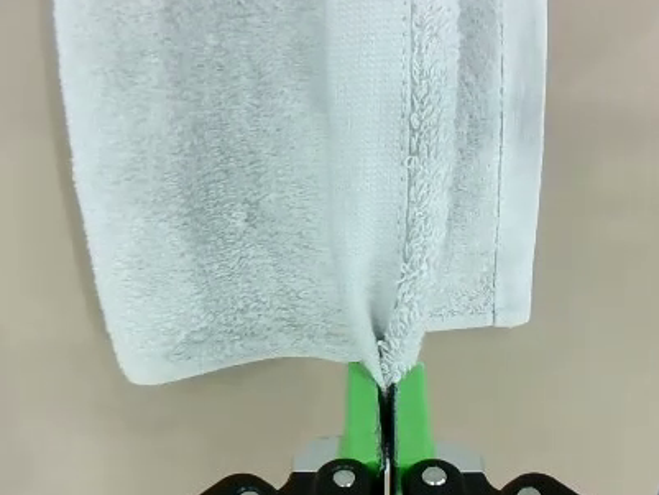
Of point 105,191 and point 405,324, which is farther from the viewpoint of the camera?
point 105,191

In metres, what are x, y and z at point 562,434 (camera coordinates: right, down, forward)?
(0.110, 0.089, 0.258)

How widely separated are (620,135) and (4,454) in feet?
0.963

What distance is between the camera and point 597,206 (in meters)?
0.220

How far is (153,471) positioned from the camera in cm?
23.7

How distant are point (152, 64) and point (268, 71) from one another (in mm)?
39

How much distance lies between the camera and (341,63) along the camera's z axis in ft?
0.417

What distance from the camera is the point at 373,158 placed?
0.430 feet

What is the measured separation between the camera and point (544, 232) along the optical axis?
8.67 inches

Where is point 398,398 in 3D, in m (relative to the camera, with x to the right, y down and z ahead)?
(0.015, 0.034, 0.129)

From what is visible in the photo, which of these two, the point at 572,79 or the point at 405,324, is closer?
the point at 405,324

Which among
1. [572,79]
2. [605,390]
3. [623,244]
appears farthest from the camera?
[605,390]

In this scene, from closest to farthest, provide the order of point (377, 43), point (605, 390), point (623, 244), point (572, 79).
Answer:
point (377, 43), point (572, 79), point (623, 244), point (605, 390)

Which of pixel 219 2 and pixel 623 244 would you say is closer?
pixel 219 2

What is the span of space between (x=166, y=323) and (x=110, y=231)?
0.128 ft

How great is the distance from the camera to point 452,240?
217 mm

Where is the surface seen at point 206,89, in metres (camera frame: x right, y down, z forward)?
(-0.041, -0.052, 0.188)

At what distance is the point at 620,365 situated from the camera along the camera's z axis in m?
0.249

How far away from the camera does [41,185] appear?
193 millimetres

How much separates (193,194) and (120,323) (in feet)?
0.179

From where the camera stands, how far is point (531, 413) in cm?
25.0

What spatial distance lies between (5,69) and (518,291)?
8.20 inches

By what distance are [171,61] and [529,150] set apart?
130 mm
